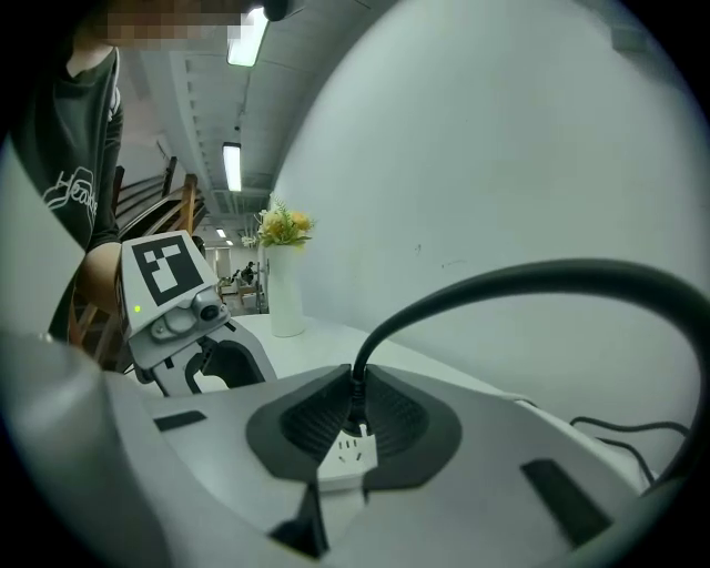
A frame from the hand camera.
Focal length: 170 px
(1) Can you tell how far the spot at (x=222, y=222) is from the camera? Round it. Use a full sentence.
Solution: The spot at (x=222, y=222) has a depth from the camera of 369 cm.
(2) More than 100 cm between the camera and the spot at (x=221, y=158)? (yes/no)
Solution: Yes
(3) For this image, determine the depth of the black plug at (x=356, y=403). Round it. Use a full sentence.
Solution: The black plug at (x=356, y=403) has a depth from the camera of 10 cm.
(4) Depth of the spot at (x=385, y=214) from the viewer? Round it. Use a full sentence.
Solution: The distance from the camera to the spot at (x=385, y=214) comes out to 41 cm.
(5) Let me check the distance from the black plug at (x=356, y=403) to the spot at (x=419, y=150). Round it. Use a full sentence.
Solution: The segment joining the black plug at (x=356, y=403) and the spot at (x=419, y=150) has a length of 45 cm.
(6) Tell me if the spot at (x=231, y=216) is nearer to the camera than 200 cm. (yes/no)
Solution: No
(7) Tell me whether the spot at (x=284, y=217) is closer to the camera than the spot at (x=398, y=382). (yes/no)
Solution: No
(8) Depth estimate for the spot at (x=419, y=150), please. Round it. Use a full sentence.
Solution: As far as I can tell, the spot at (x=419, y=150) is 30 cm from the camera.
